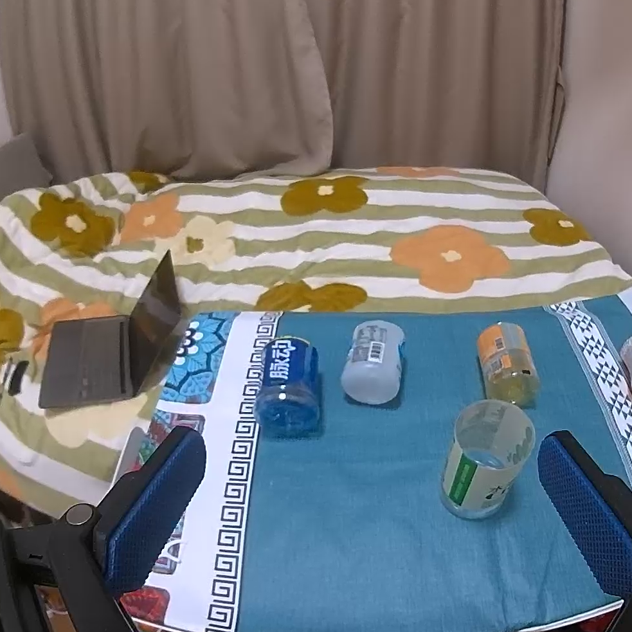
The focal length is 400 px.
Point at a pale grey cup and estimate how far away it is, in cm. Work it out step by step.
Location: (373, 362)
Opposite edges: (369, 406), (374, 320)
Span in pixels = sqrt((374 - 369)^2 + (406 - 320)^2) = 86 px
Actual span: about 9.1 cm
Distance from the camera = focal length * actual span / span in pixels = 400 * 9.1 / 86 = 42.3 cm
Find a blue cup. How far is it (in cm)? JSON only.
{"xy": [287, 389], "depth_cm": 35.8}
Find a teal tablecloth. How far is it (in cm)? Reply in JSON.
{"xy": [377, 534], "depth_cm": 31.1}
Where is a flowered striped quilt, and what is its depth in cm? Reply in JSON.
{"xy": [312, 233], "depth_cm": 102.2}
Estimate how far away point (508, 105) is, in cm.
134.8
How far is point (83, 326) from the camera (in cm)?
74.3
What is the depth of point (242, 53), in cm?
104.5
